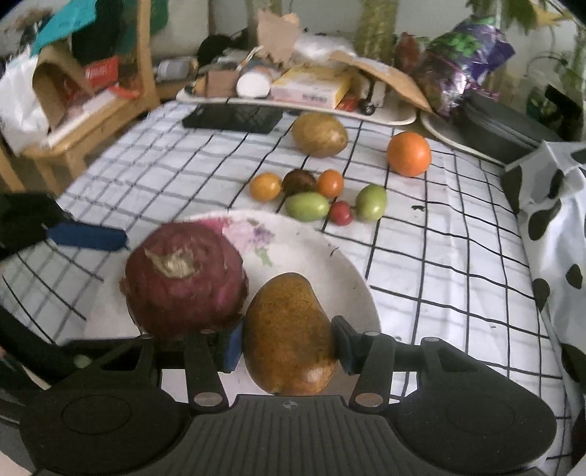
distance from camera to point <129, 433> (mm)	40
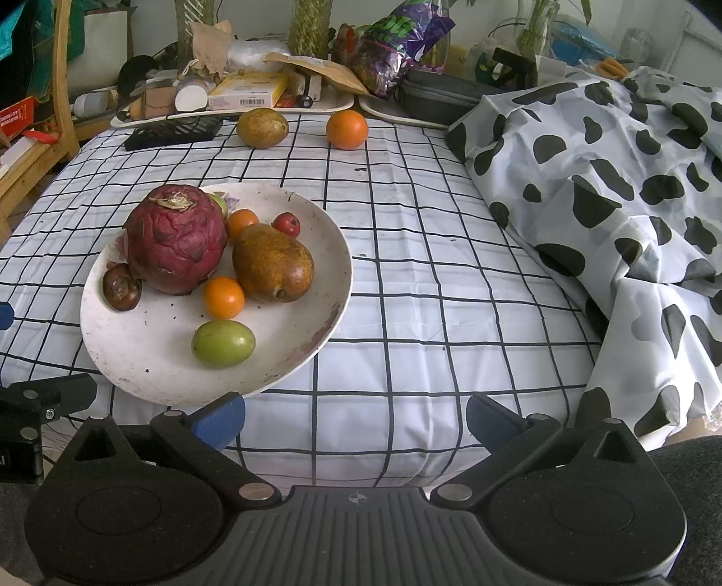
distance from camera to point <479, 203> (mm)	356
